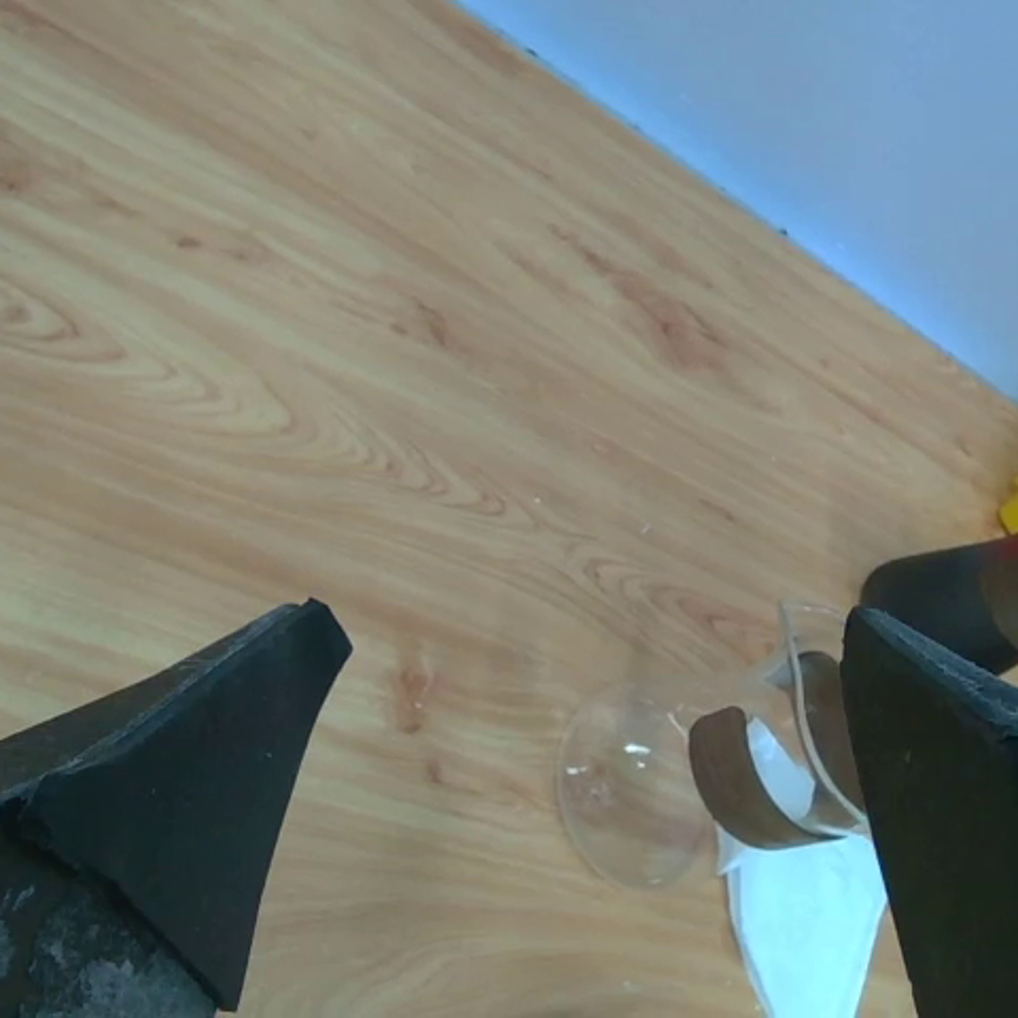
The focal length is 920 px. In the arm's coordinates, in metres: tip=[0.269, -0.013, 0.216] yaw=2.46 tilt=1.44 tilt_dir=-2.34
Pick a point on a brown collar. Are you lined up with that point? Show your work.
Brown collar: pixel (736, 781)
Going straight down, the gripper lands at: (233, 835)
Offset right in the picture ≈ 0.141 m
Offset up in the picture ≈ 0.019 m
Picture right, in the arm's axes = (cos(yaw), sin(yaw)) = (cos(2.46), sin(2.46)) = (-0.777, 0.630)
Picture up, in the arm's axes = (-sin(yaw), cos(yaw)) = (-0.630, -0.777)
Move = offset right × picture right + offset up × picture up = 0.141 × (-0.777, 0.630) + 0.019 × (-0.630, -0.777) = (-0.122, 0.074) m
New position = tip + move = (0.269, -0.013) + (-0.122, 0.074) = (0.147, 0.061) m
Length of the move = √((-0.122)² + 0.074²) = 0.143 m
Lined up (within 0.02 m)? 0.143 ≥ 0.02, so no
